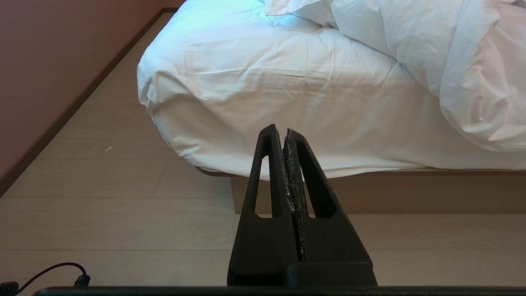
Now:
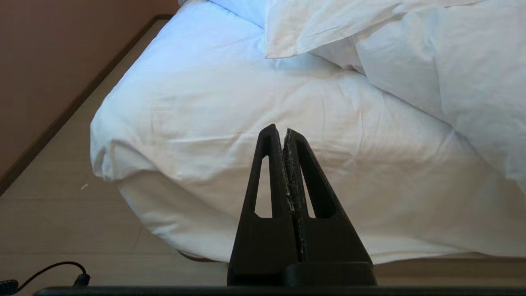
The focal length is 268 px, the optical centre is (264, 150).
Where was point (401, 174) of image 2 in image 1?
[362, 96]
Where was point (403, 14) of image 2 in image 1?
out of view
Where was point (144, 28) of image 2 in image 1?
[152, 19]
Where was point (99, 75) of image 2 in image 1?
[114, 59]
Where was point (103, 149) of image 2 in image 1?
[150, 79]
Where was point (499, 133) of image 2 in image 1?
[420, 56]
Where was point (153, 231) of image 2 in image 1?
[180, 153]
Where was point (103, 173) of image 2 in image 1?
[148, 99]
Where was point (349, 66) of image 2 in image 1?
[327, 23]
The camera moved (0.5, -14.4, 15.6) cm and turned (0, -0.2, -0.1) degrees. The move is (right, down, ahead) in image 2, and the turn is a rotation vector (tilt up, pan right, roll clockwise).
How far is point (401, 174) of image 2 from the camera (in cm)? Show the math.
In image 1: (362, 96)
Lens distortion: small
Without the rotation = (362, 96) rotated by (0, 0.2, 0.1) degrees = (363, 96)
Shift in y = 96 - 174 = -78 px
Pixels from centre = 96 - 150 = -54 px
Depth = (focal length × move down - pixels from centre × move ahead) / shift = (268 × (-14.4) - (-54) × 15.6) / (-78) = (-3859.2 - (-842.4)) / (-78) = -3016.8 / (-78) = 38.7 cm
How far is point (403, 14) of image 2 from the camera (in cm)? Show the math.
In image 1: out of view, so can't triangulate
Depth by eye ≈ 35.6 cm
